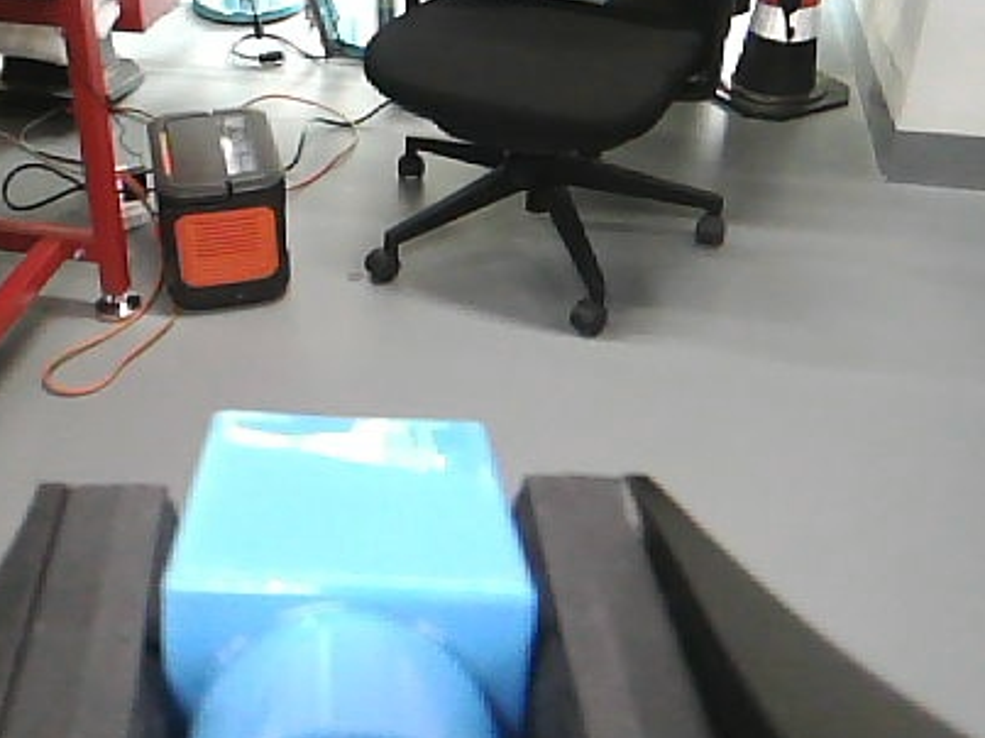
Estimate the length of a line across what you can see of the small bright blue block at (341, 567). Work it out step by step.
Actual size: about 2.9 cm
Opposite edges: (171, 557), (532, 579)
Size in pixels = sqrt((532 - 171)^2 + (579 - 557)^2) = 362 px
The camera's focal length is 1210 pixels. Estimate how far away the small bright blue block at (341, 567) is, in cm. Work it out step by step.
Depth = focal length * actual size / size in pixels = 1210 * 2.9 / 362 = 9.7 cm
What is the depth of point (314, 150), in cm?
261.4
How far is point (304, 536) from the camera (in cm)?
9.8
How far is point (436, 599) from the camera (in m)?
0.09
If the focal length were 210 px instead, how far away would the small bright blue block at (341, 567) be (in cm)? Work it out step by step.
Depth = focal length * actual size / size in pixels = 210 * 2.9 / 362 = 1.7 cm
